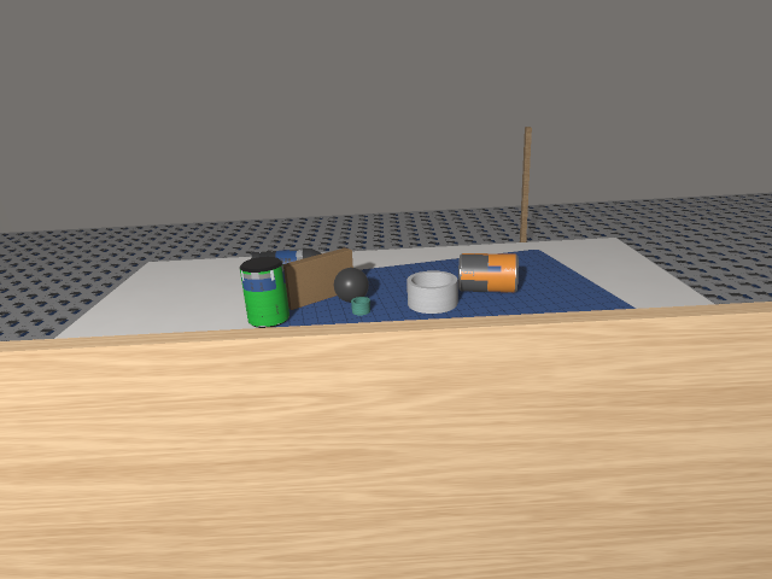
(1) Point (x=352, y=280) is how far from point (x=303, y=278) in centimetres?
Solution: around 9 cm
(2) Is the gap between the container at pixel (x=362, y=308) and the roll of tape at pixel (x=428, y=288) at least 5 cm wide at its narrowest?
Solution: yes
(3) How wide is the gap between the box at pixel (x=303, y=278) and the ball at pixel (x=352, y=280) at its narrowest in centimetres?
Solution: around 1 cm
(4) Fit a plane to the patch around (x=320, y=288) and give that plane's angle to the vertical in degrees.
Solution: around 0 degrees
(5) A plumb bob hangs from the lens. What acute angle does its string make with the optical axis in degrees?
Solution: around 68 degrees
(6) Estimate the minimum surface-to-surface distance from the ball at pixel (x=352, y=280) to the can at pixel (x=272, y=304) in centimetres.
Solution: around 9 cm
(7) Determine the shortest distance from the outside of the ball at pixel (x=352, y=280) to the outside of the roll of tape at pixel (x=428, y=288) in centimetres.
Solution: around 7 cm
